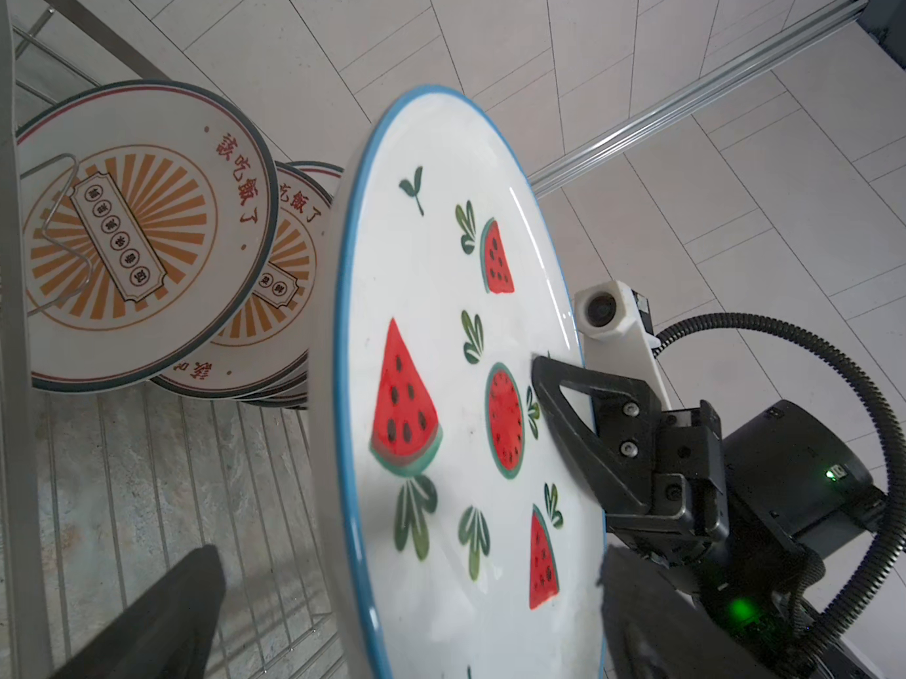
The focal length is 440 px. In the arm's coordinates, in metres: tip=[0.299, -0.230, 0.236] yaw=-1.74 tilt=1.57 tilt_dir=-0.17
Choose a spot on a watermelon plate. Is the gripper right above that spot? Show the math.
Watermelon plate: at (455, 417)
Where the gripper would land: (388, 579)
Offset right in the picture ≈ 0.010 m
Offset up in the picture ≈ 0.050 m
Picture right, in the arm's axes = (cos(yaw), sin(yaw)) = (cos(-1.74), sin(-1.74)) = (-0.168, -0.986)
Picture up, in the arm's axes = (-sin(yaw), cos(yaw)) = (0.986, -0.168)
Move = offset right × picture right + offset up × picture up = 0.010 × (-0.168, -0.986) + 0.050 × (0.986, -0.168) = (0.048, -0.018) m
New position = tip + move = (0.299, -0.230) + (0.048, -0.018) = (0.347, -0.248) m
Distance to move = √(0.048² + (-0.018)²) = 0.051 m
Lined up (within 0.02 m)? 0.051 ≥ 0.02, so no
